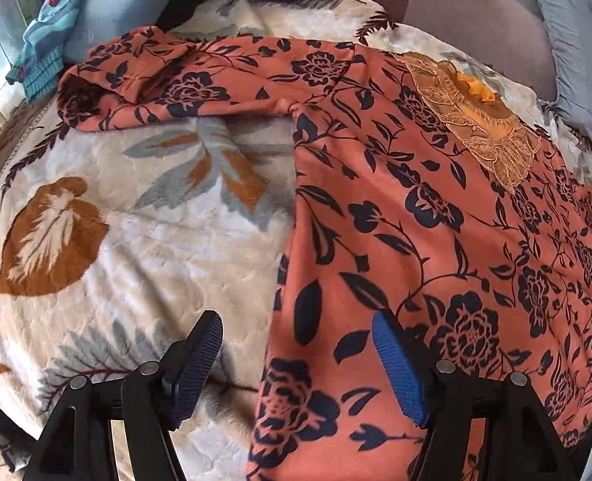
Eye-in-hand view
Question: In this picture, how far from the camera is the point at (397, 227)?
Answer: 21.8 centimetres

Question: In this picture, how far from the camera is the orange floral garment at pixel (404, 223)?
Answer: 22.1 centimetres

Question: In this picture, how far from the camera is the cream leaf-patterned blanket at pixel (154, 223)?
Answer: 21.9 centimetres

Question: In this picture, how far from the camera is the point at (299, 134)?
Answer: 24.4 centimetres

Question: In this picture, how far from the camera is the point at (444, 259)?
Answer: 20.9 centimetres

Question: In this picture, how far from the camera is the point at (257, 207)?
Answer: 23.3 centimetres

